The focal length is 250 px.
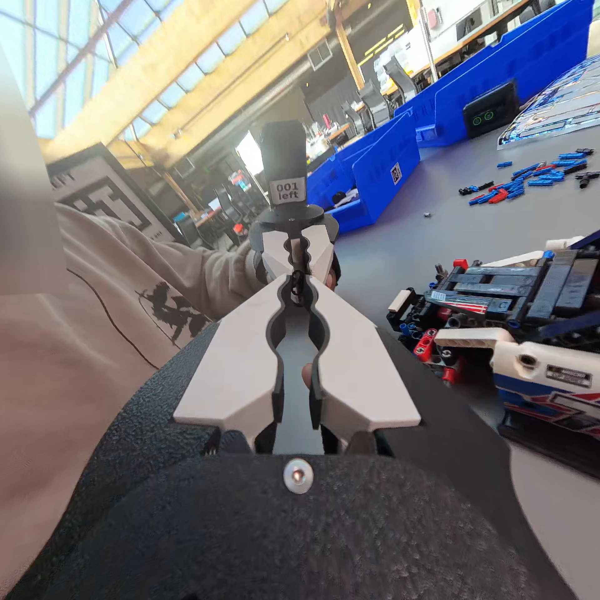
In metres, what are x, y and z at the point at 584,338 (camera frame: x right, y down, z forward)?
(0.109, 0.015, 0.097)

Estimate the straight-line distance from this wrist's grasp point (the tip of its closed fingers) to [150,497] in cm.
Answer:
12.1

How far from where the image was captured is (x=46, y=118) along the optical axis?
4.290 m

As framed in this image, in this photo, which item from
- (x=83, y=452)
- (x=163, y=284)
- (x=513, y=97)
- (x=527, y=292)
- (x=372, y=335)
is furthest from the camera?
(x=513, y=97)

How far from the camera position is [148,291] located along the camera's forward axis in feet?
1.124

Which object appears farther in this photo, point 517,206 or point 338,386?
point 517,206

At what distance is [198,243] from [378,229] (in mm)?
3428

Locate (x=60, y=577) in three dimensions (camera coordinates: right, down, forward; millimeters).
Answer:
(-37, 43, 39)

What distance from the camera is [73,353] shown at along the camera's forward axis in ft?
0.732

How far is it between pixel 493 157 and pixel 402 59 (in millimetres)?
4784

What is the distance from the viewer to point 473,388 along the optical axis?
6.13 inches

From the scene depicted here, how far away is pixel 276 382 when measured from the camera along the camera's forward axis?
0.240 feet

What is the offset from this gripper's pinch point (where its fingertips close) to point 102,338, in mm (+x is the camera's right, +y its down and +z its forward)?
(-200, 53, 102)

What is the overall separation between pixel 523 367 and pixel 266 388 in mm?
118

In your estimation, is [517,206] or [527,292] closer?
[527,292]

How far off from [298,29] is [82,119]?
4352 mm

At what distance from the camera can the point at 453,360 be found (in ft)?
0.495

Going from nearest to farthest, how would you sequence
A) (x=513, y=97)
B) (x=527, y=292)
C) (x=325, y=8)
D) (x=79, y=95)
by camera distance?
(x=527, y=292)
(x=513, y=97)
(x=79, y=95)
(x=325, y=8)

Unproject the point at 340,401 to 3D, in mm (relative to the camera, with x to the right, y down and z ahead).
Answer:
(11, 27, 68)

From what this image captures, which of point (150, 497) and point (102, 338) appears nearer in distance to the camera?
point (150, 497)

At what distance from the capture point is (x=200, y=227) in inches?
173.10

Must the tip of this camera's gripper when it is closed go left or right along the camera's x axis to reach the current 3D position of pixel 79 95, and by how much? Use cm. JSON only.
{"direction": "left", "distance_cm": 378.1}

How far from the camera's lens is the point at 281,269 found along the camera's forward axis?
0.201m

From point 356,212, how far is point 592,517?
406 mm

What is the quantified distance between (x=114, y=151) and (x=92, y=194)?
5.956 meters

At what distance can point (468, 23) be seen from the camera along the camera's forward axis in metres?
3.109

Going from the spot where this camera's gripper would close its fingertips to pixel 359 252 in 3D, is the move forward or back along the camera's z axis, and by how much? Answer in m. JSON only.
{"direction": "forward", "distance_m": 0.234}
